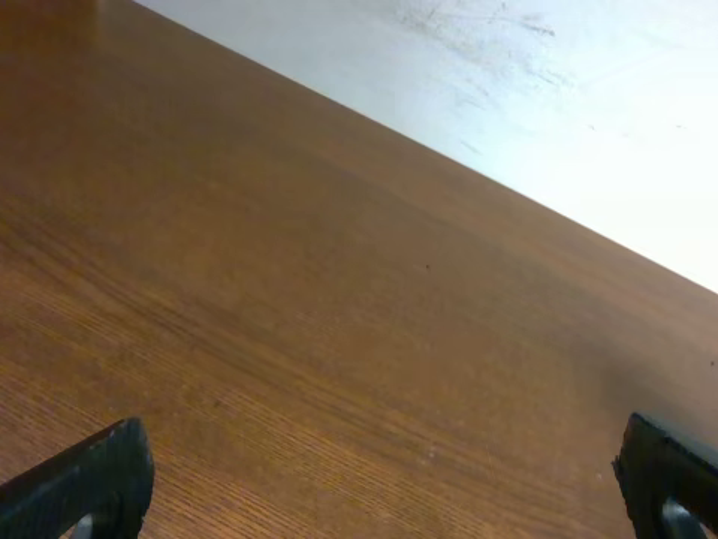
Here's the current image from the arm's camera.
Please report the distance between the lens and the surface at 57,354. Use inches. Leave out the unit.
9.9
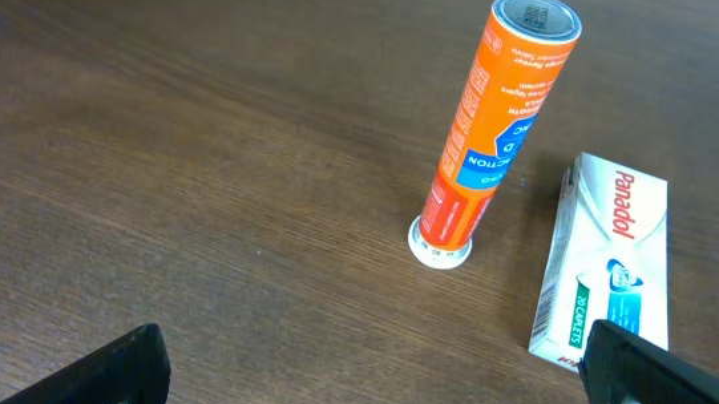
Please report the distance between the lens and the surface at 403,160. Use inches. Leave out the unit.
10.7
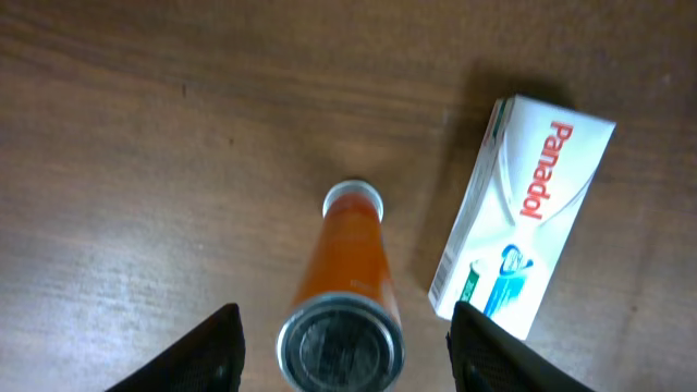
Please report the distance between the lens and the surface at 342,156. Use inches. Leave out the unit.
8.0
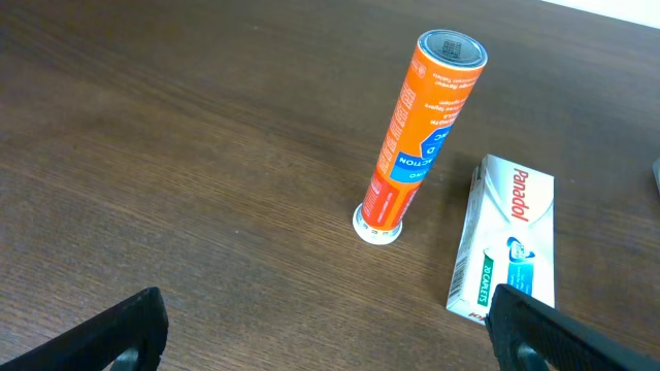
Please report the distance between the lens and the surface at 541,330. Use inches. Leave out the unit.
2.9
